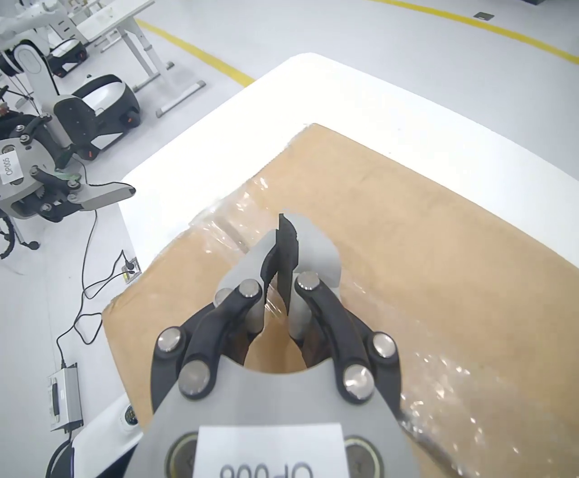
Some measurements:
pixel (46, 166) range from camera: 212 mm
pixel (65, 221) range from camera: 1482 mm
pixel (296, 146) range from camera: 183 mm
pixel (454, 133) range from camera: 330 mm
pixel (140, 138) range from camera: 1634 mm
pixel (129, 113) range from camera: 1642 mm
